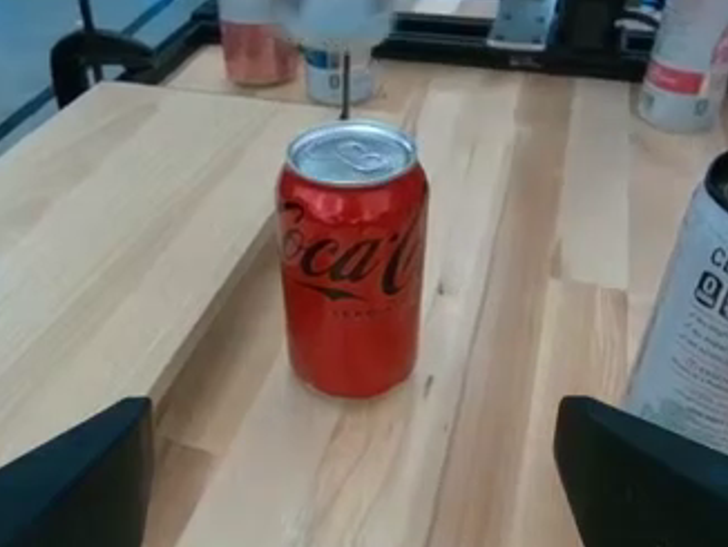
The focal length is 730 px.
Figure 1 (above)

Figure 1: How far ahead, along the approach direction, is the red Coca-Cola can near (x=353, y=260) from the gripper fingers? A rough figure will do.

About 198 mm, forward only.

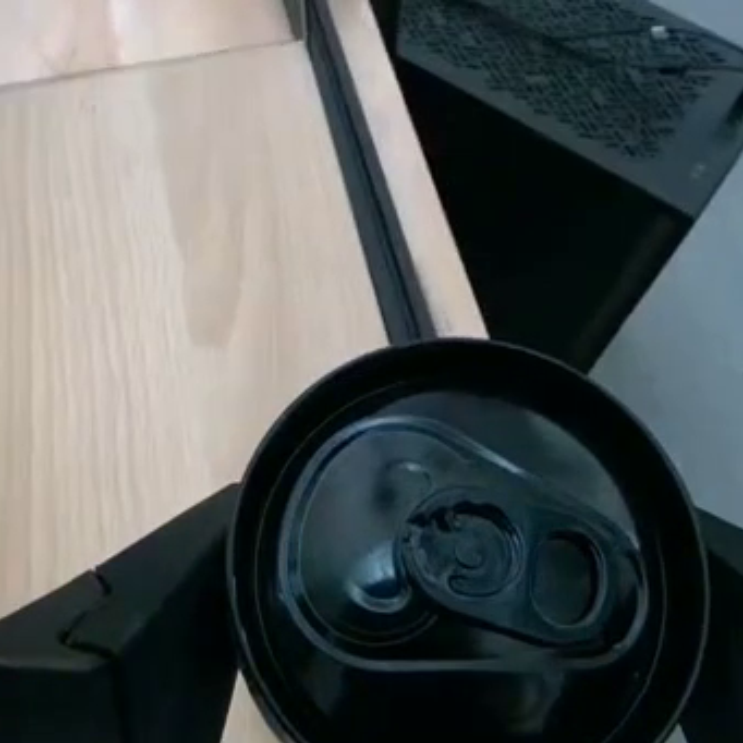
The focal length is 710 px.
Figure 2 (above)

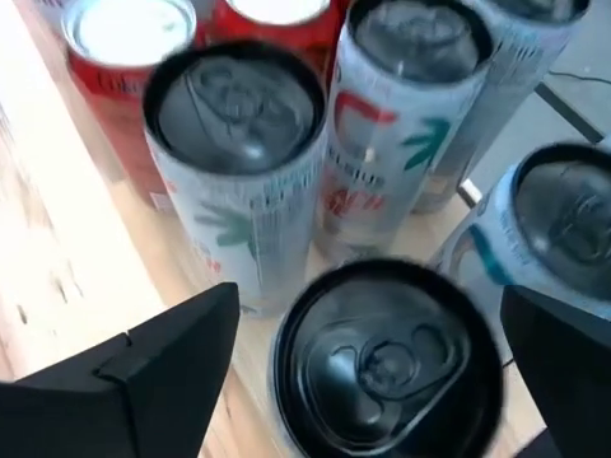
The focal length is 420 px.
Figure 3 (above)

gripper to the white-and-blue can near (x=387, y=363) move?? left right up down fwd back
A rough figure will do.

Shift 6 mm to the right, 27 mm down and 10 mm forward.

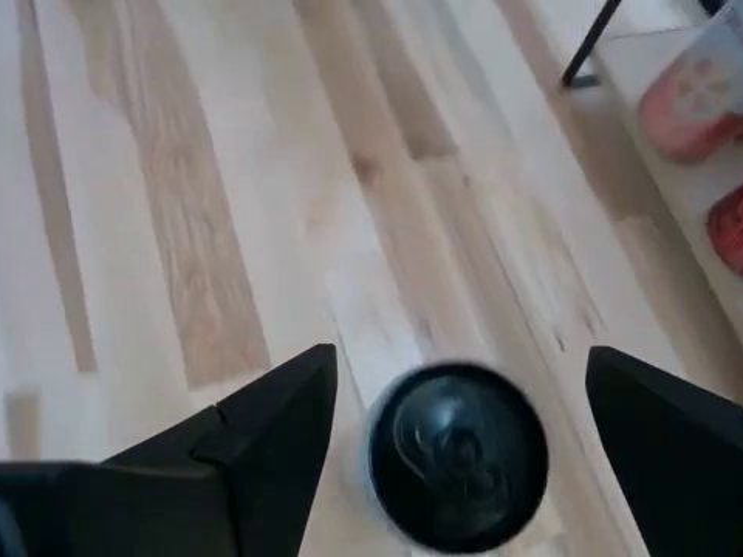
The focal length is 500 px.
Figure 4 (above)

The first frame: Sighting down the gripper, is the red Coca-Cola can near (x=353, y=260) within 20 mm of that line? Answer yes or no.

no

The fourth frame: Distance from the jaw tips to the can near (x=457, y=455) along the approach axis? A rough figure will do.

Estimated 23 mm.

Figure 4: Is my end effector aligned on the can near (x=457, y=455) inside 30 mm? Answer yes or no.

no

